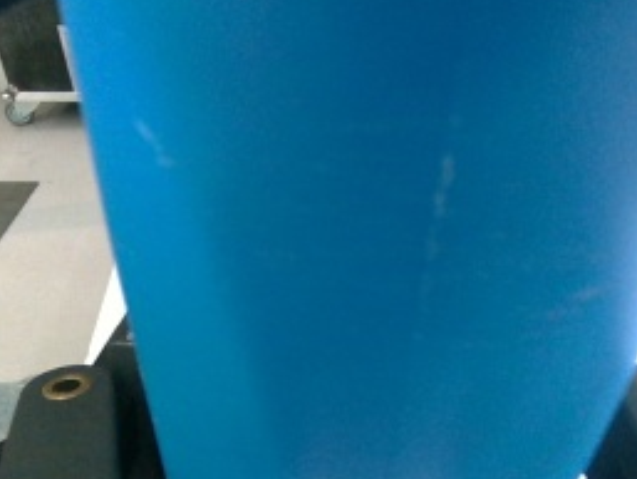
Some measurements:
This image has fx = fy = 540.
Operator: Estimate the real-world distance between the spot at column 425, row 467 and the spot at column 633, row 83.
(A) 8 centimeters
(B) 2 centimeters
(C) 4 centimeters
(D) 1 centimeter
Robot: (C)
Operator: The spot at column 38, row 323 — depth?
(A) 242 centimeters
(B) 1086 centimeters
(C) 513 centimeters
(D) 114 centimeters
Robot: (D)
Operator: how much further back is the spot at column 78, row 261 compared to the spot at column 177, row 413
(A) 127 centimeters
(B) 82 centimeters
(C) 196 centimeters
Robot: (A)
